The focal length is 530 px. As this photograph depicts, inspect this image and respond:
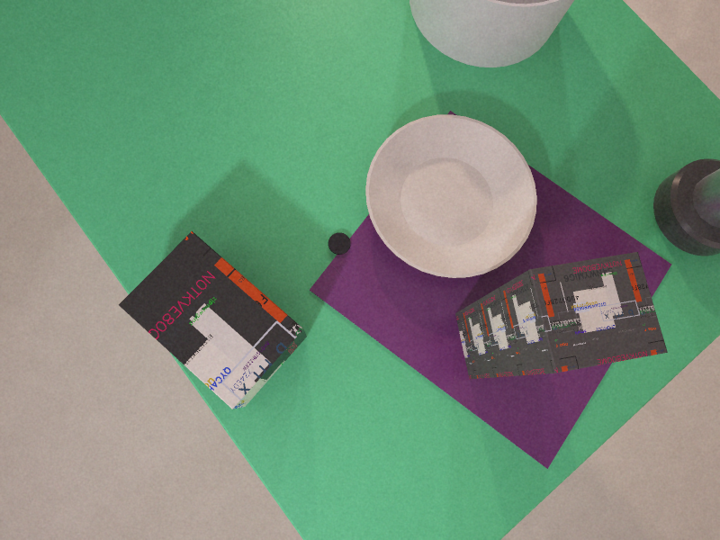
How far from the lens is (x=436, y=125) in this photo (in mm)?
518

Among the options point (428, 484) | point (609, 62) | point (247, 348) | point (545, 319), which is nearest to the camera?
point (545, 319)

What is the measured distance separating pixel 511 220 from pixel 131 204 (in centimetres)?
36.6

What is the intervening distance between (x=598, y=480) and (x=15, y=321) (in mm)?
1279

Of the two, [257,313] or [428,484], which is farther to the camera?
[428,484]

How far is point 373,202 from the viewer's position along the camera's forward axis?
0.495 meters

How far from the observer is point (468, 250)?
0.505 m

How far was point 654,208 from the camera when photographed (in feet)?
1.742

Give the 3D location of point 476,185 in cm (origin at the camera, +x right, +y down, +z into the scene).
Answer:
(11.6, -8.4, 52.5)

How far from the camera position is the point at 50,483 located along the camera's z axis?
3.441 feet

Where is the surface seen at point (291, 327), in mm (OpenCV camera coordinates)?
(-55, 46, 423)

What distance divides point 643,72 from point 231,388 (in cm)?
53.6

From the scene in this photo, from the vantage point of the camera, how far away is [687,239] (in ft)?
1.662

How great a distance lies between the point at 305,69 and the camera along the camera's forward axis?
0.548 meters

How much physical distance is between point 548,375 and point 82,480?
3.210ft

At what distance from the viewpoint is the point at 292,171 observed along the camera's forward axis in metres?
0.523

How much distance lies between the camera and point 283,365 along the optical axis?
480mm

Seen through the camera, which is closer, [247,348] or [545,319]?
[545,319]

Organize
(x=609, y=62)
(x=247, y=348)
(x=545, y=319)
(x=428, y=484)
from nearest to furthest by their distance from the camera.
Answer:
(x=545, y=319), (x=247, y=348), (x=428, y=484), (x=609, y=62)

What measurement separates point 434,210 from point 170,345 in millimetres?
271

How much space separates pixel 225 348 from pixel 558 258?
12.85 inches

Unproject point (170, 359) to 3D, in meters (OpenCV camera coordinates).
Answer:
(-0.402, 0.190, 1.116)

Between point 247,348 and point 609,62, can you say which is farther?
point 609,62
